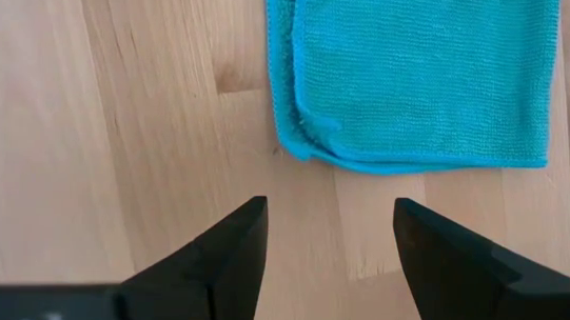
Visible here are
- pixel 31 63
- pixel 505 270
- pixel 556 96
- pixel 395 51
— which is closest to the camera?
pixel 505 270

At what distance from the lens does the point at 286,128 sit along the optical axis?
0.498 feet

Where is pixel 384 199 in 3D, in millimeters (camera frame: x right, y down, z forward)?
(49, 20, 169)

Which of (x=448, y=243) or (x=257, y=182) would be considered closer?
(x=448, y=243)

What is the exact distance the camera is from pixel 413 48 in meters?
0.163

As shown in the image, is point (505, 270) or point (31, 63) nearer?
point (505, 270)

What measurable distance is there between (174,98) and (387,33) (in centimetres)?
10.1

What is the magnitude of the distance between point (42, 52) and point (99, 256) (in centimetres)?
8.6

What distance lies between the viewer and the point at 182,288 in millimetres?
51

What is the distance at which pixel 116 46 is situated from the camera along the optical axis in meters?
0.144

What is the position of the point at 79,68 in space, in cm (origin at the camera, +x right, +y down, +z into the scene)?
(-8.3, -3.7, 14.3)

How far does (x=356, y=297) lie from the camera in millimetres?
172

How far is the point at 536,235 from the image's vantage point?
18.7cm

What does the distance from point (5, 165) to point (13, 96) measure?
2.8cm

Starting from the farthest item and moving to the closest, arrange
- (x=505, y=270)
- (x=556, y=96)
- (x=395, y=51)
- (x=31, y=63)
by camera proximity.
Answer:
1. (x=556, y=96)
2. (x=395, y=51)
3. (x=31, y=63)
4. (x=505, y=270)

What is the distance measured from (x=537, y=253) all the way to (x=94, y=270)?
228 mm

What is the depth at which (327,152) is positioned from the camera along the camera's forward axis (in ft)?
0.509

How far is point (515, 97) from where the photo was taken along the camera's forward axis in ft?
0.563

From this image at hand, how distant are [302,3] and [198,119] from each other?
2.67 inches

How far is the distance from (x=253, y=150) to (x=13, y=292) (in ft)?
0.399

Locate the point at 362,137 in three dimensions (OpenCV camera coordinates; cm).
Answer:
(3.7, -1.1, 16.0)

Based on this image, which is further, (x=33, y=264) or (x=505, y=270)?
(x=33, y=264)

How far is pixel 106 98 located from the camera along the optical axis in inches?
5.72
